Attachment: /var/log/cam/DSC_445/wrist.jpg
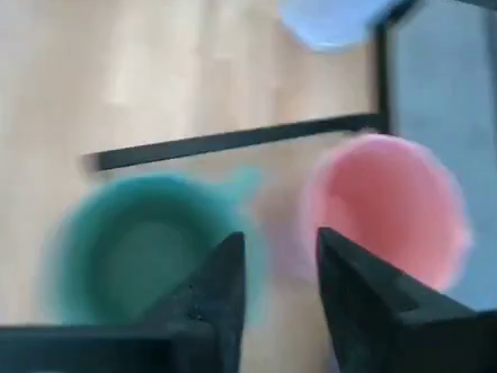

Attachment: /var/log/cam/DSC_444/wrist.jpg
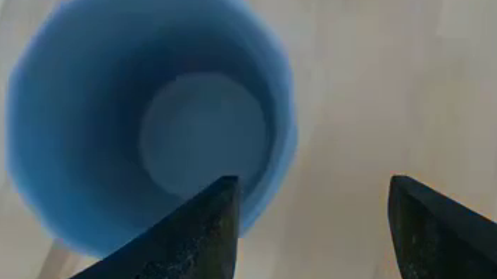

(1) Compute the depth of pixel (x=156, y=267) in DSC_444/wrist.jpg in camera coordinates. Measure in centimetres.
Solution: Around 6.5 centimeters.
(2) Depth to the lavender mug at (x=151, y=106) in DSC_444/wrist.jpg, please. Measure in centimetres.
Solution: Around 23.2 centimeters.
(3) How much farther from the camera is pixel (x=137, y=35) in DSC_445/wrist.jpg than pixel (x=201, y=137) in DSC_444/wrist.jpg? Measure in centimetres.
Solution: 19.5 centimeters.
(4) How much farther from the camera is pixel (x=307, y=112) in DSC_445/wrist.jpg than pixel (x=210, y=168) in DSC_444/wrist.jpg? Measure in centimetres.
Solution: 23.5 centimeters.
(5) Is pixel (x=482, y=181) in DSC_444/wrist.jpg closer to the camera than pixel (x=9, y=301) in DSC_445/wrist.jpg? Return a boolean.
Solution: True
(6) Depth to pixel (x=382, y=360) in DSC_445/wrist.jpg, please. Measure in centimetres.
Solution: Around 6.5 centimeters.
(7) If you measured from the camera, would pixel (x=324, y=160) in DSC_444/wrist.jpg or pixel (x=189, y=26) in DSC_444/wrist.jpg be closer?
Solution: Pixel (x=189, y=26) in DSC_444/wrist.jpg.
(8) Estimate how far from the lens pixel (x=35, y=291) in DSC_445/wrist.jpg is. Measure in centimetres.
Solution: Around 34.5 centimeters.
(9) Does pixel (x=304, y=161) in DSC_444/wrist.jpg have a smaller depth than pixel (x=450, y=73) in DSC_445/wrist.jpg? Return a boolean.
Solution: True
